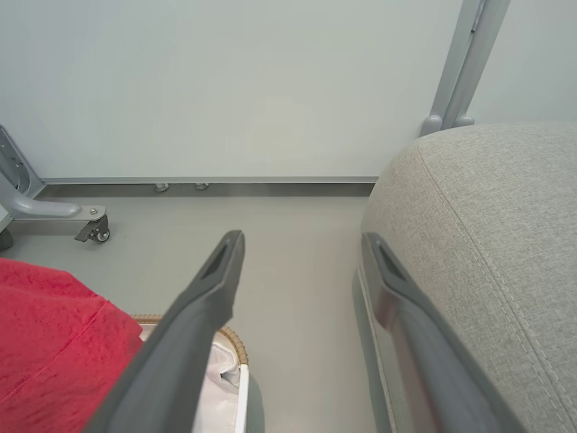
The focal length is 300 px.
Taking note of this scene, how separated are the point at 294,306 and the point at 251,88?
0.426m

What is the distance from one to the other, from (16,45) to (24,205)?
31.7cm

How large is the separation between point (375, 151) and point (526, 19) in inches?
13.40

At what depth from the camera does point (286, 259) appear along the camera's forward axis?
62.9 centimetres

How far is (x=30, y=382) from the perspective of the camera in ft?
0.613

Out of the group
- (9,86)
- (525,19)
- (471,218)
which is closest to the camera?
(471,218)

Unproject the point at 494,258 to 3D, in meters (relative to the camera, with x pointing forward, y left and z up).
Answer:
(0.221, -0.158, -0.033)

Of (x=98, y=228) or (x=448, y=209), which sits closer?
(x=448, y=209)

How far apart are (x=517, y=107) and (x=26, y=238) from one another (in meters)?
1.140

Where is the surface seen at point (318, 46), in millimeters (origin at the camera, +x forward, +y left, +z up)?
(517, -54, 303)

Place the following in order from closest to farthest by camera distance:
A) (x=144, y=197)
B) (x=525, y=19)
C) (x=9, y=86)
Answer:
(x=525, y=19)
(x=9, y=86)
(x=144, y=197)

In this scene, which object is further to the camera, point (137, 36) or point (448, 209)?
point (137, 36)

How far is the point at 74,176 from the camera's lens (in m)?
0.723

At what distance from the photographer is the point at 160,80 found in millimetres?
564

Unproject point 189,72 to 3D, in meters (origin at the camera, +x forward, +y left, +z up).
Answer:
(0.553, 0.188, 0.273)

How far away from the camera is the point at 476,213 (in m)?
0.252

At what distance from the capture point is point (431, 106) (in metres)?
0.588

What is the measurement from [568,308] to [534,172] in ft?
0.449

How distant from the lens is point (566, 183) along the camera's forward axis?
0.243 metres

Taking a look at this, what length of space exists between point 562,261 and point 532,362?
0.075 metres

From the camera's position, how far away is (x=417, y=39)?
50.6cm

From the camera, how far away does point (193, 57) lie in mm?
534

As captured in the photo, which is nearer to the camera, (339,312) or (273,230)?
(339,312)
